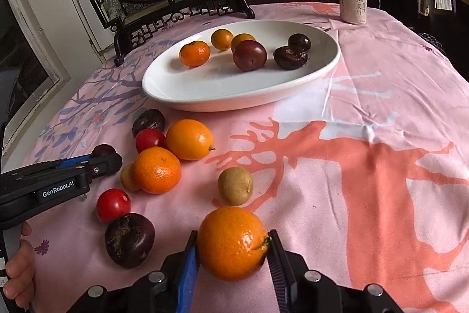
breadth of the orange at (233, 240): 1.4 inches
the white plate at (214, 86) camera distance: 9.2 inches
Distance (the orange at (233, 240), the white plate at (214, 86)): 7.7 inches
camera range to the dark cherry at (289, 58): 8.2 inches
